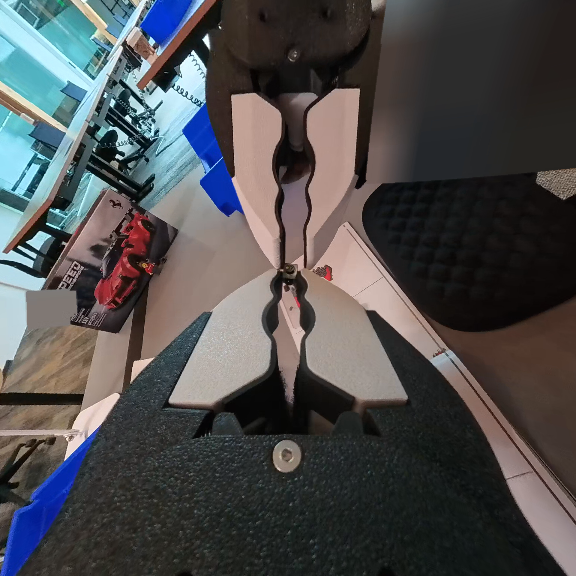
In the actual world, point [200, 15] is how far from point [425, 208]?
A: 79.5 centimetres
B: 160.5 centimetres
B
Which of point [244, 110] and point [526, 322] is at the front, depth-wise?
A: point [526, 322]
B: point [244, 110]
B
What's the camera's distance to point [358, 553]?
A: 6.7 centimetres
B: 11.9 centimetres
C: 3.8 centimetres
D: 2.2 centimetres
C
Who's farther from the camera here, point [425, 208] or point [1, 171]?
A: point [425, 208]
B: point [1, 171]
B
Could you estimate how far point [200, 15] is from the camera?
A: 114.0 centimetres
B: 68.2 centimetres
A
Guess how far point [531, 364] is from the lens.
A: 55.9 centimetres
B: 17.0 centimetres
C: 30.9 centimetres
D: 9.4 centimetres
B
From point [358, 553], how far is point [526, 322]?
A: 21.8 centimetres
B: 118.6 centimetres
C: 67.4 centimetres
D: 38.4 centimetres
A
Please give distance of point [244, 110] from point [531, 364].
A: 16.9 centimetres
B: 11.6 centimetres
C: 24.7 centimetres
D: 36.2 centimetres
C
